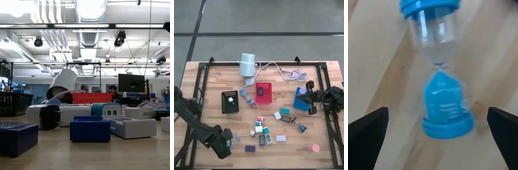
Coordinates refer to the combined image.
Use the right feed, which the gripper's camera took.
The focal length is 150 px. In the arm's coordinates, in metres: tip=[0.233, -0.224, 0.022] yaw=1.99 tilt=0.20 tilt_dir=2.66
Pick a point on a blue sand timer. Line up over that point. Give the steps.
Blue sand timer: at (442, 90)
Where the gripper would land: (439, 113)
Gap right in the picture ≈ 0.001 m
Gap up in the picture ≈ 0.018 m
Picture right, in the arm's axes = (cos(yaw), sin(yaw)) = (cos(1.99), sin(1.99)) = (-0.407, 0.913)
Picture up, in the arm's axes = (-sin(yaw), cos(yaw)) = (-0.913, -0.407)
Move = gap right × picture right + gap up × picture up = 0.001 × (-0.407, 0.913) + 0.018 × (-0.913, -0.407) = (-0.017, -0.006) m
Goal = tip + move = (0.233, -0.224) + (-0.017, -0.006) = (0.216, -0.230) m
Length of the move = √((-0.017)² + (-0.006)²) = 0.018 m
Lined up before the move (within 0.02 m)? 0.018 < 0.02, so yes
